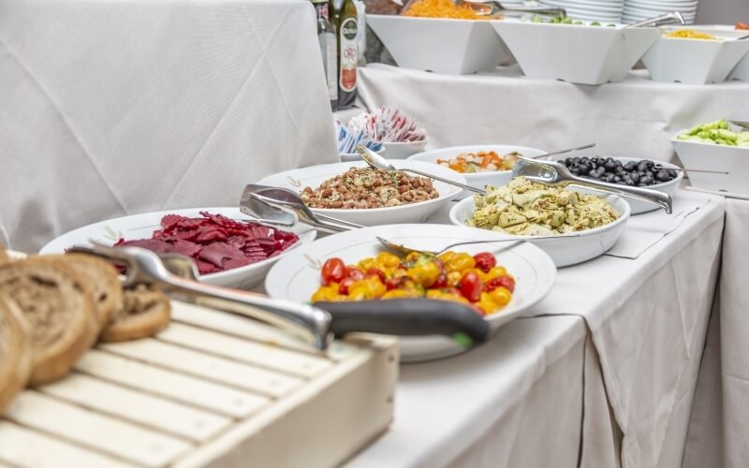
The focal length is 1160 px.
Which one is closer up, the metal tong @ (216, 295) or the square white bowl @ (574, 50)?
The metal tong

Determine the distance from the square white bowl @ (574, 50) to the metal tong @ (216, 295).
Around 1.13 meters

